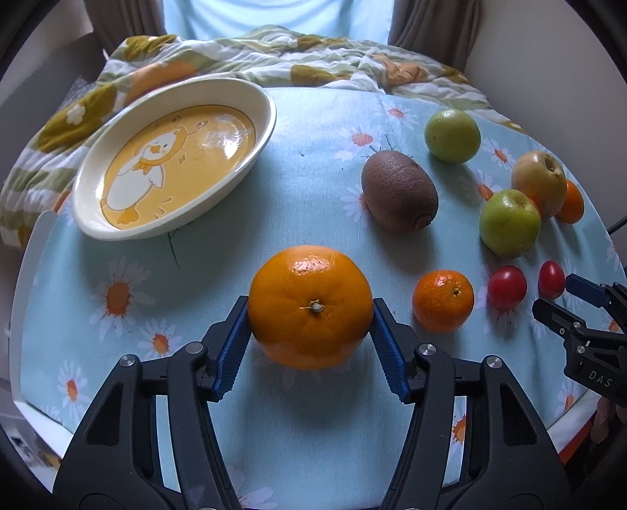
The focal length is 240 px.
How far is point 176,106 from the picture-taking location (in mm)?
212

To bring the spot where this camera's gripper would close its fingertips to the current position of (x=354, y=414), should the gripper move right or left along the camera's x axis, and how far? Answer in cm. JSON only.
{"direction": "right", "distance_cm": 2.4}

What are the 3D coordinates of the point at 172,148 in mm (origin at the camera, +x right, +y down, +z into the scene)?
(-132, -87, 190)

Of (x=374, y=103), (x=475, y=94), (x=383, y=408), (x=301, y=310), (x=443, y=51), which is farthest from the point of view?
(x=443, y=51)

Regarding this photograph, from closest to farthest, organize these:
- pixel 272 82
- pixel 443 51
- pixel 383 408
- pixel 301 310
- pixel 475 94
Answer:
pixel 301 310
pixel 383 408
pixel 272 82
pixel 475 94
pixel 443 51

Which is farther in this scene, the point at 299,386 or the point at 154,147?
the point at 154,147

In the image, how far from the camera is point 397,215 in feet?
0.47

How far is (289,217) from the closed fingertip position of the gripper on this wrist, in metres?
0.06

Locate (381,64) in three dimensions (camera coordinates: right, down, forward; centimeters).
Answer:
(22.4, -57.0, 61.0)

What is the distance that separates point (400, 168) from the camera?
145mm

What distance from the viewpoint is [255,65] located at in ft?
2.00

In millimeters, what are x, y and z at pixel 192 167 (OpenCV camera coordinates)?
(-99, -60, 177)

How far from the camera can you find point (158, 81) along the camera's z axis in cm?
53.5

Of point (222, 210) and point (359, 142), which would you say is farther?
point (359, 142)

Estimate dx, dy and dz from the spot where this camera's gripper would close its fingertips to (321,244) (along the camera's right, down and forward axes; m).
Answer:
(0.007, -0.032, 0.026)

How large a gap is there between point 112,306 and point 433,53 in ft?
5.26

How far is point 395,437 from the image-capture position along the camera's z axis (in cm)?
9.8

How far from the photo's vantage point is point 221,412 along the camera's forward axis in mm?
103

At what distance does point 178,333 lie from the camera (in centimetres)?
12.4

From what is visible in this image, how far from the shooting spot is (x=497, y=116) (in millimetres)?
534

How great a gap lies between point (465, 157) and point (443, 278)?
0.435 feet

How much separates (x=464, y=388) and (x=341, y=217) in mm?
131

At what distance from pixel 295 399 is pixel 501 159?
32.7 cm

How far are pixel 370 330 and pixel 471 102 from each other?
0.89 metres

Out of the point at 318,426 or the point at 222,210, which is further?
the point at 222,210

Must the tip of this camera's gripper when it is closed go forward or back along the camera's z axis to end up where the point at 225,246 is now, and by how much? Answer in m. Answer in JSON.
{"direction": "forward", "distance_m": 0.023}

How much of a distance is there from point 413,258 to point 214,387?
0.14m
